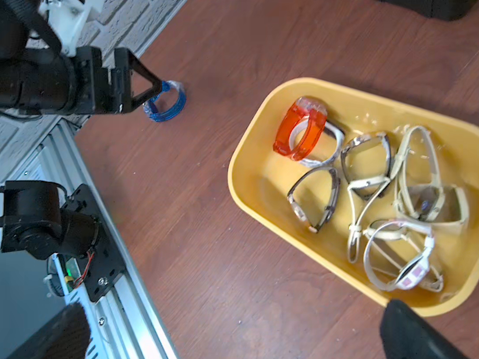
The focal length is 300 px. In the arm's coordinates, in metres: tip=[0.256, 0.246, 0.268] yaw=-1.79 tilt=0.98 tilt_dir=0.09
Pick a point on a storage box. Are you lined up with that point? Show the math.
Storage box: at (476, 164)
Going straight down, the gripper lands at: (344, 311)
Error right in the picture ≈ 0.137 m
Error up in the picture ≈ 0.115 m
Picture right, in the arm's axes = (cos(yaw), sin(yaw)) = (cos(-1.79), sin(-1.79)) = (-0.217, -0.976)
Picture up, in the arm's axes = (-sin(yaw), cos(yaw)) = (0.976, -0.217)
Move = error right × picture right + error up × picture up = 0.137 × (-0.217, -0.976) + 0.115 × (0.976, -0.217) = (0.083, -0.159) m
Goal = tip + move = (0.256, 0.246) + (0.083, -0.159) = (0.339, 0.087) m
Distance to move = √(0.083² + (-0.159)²) = 0.179 m
Lined up (within 0.02 m)? 0.179 ≥ 0.02, so no
